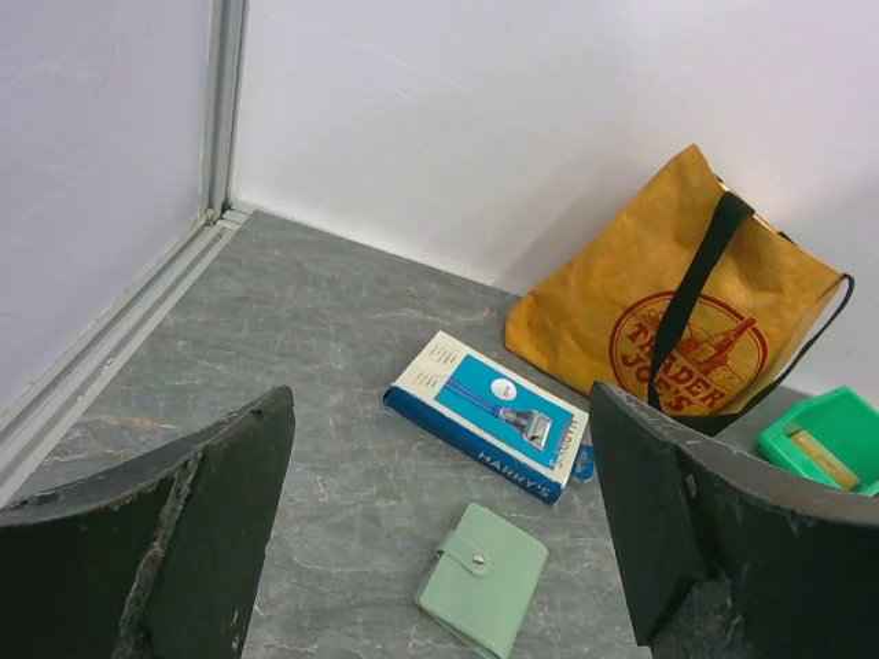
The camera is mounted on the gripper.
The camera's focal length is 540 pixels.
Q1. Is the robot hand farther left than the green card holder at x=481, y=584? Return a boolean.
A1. true

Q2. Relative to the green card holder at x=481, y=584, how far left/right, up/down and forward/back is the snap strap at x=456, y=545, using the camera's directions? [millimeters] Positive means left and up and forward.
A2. [+19, +26, +11]

